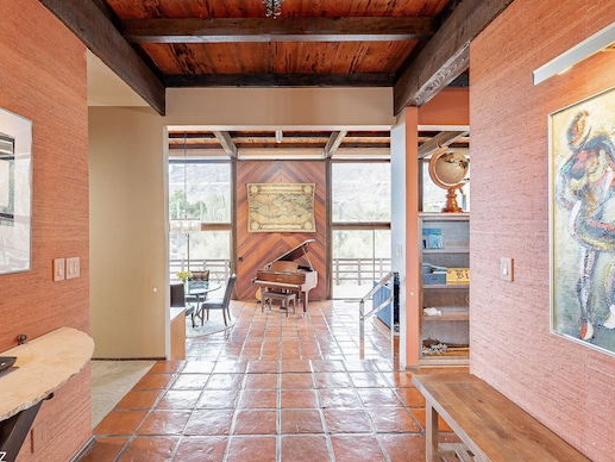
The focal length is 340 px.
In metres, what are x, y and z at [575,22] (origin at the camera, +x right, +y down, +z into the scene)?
(1.11, -0.87, 1.51)

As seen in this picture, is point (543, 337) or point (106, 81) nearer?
point (543, 337)

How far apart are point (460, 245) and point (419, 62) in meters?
2.03

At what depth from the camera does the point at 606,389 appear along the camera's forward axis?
1386mm

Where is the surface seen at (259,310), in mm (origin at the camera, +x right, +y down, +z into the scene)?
(-960, 1553, 6710)

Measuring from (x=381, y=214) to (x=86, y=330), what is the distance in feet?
22.2

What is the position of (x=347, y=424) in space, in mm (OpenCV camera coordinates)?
(294, 1455, 2630)

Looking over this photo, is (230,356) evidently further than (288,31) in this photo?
Yes

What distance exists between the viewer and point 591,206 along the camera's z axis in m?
1.41

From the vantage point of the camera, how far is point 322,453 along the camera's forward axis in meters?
2.29

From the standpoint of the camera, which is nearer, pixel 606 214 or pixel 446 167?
pixel 606 214

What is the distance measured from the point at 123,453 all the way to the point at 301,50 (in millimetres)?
3568

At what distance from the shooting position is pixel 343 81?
3856mm

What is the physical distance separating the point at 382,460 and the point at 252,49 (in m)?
3.48

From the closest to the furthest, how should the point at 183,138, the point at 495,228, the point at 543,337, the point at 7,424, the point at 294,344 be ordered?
the point at 7,424, the point at 543,337, the point at 495,228, the point at 294,344, the point at 183,138

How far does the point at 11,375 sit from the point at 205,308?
175 inches

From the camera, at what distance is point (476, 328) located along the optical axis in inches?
91.4

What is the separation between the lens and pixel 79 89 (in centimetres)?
215

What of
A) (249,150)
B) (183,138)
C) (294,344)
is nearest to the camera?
(294,344)

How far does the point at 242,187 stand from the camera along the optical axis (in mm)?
7716

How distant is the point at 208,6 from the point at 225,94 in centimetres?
129

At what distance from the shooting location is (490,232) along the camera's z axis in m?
2.15

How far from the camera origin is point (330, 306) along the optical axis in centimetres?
711
